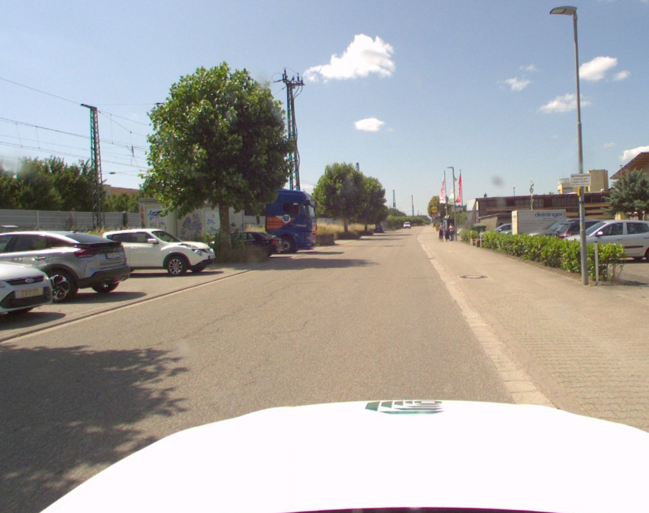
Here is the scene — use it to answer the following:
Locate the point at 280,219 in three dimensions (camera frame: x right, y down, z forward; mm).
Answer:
(-2394, -2203, 28187)

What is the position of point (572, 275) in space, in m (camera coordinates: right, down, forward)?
(6.71, 0.53, 11.83)

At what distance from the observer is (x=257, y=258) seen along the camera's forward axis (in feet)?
71.5

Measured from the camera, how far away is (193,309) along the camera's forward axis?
961 centimetres

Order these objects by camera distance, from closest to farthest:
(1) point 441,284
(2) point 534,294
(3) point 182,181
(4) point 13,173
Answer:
(2) point 534,294 < (1) point 441,284 < (3) point 182,181 < (4) point 13,173

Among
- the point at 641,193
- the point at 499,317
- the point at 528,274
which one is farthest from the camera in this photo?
the point at 641,193

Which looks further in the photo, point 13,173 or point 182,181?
point 13,173

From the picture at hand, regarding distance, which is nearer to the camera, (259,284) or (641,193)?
(259,284)

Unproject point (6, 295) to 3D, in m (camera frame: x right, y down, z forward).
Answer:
(-4.98, 0.57, 8.49)

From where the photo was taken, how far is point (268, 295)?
36.1 feet

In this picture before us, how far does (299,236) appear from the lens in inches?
1105

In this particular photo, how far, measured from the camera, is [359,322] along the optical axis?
25.1ft

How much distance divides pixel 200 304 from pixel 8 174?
39.6 m

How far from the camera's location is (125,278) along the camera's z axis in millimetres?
12044

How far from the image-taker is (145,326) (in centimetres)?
823

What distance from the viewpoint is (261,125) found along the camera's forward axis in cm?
2113

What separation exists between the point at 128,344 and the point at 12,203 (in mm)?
40966

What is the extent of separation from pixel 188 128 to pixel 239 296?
12.0m

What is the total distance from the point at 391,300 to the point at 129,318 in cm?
479

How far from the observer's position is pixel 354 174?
55.0 metres

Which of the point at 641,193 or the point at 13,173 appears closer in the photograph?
the point at 641,193

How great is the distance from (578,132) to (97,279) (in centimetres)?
1136

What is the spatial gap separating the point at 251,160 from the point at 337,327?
14049 mm
